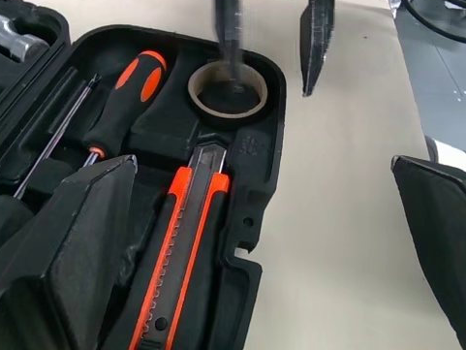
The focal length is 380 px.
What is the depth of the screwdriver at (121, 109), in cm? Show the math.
Actual size ≈ 2.0 cm
Edges: (106, 100), (135, 118)
Size in pixels = √((135 - 106)² + (118 - 100)²) = 34 px
Depth = focal length · actual size / size in pixels = 380 · 2.0 / 34 = 22.4 cm
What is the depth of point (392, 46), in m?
0.320
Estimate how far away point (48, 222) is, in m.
0.067
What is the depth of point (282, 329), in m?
0.178
